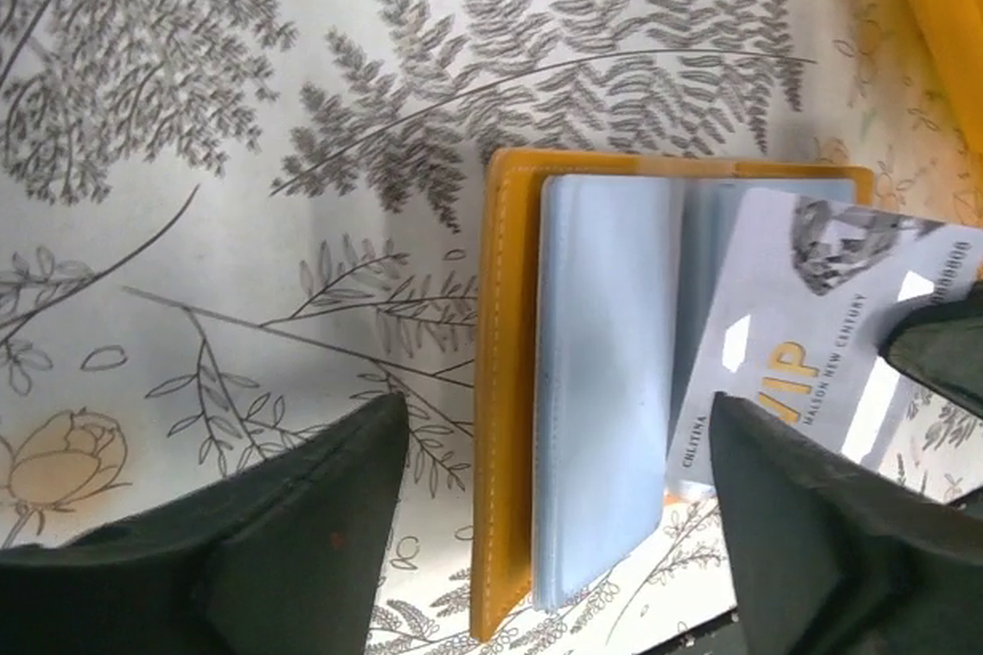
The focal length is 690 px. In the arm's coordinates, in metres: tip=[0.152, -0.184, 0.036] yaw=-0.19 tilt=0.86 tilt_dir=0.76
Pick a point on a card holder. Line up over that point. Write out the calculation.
Card holder: pixel (523, 166)
Going straight down, the gripper lands at: (560, 411)
Gap right in the picture ≈ -0.010 m
Gap up in the picture ≈ 0.051 m
Picture right, in the arm's axes = (cos(yaw), sin(yaw)) = (cos(-0.19), sin(-0.19)) = (0.982, -0.189)
Picture up, in the arm's axes = (-sin(yaw), cos(yaw)) = (0.189, 0.982)
Move = gap right × picture right + gap up × picture up = -0.010 × (0.982, -0.189) + 0.051 × (0.189, 0.982) = (0.000, 0.052) m
Goal = tip + move = (0.152, -0.184) + (0.000, 0.052) = (0.152, -0.132) m
Distance to move = √(0.000² + 0.052²) = 0.052 m
Lined up before the move (within 0.02 m)? 0.052 ≥ 0.02, so no
